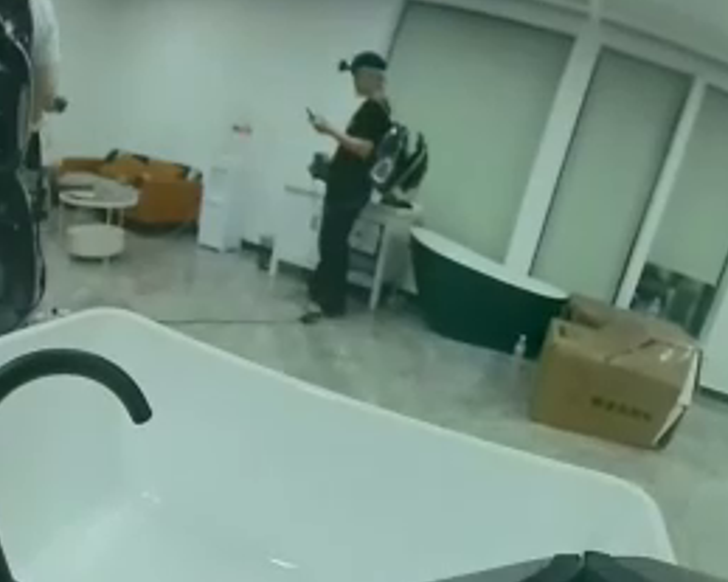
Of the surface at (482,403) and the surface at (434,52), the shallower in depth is the surface at (482,403).
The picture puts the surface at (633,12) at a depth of 2.51 m.
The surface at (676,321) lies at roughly 2.83 m from the camera.
